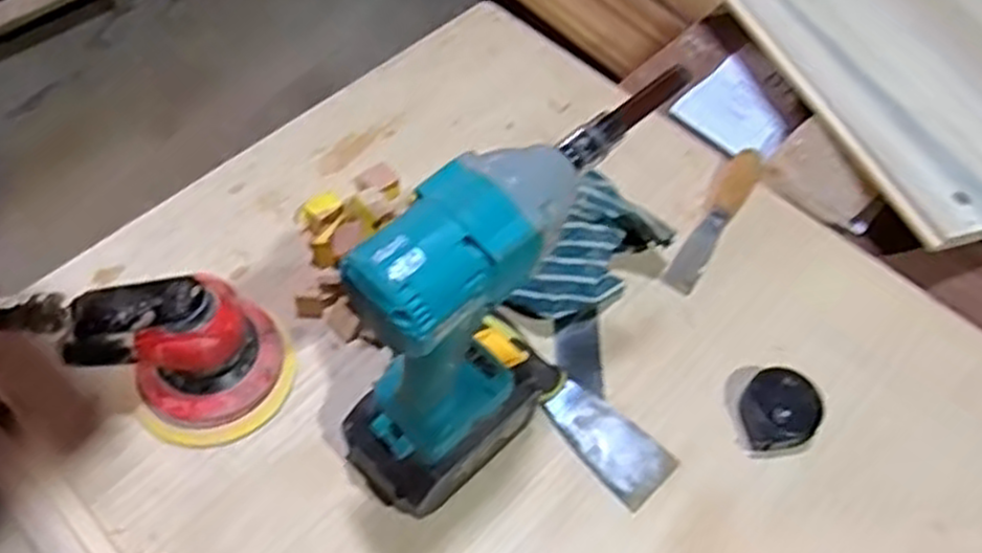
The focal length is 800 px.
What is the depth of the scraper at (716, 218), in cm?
69.1
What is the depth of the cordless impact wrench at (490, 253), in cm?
48.1
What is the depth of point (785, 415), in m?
0.58
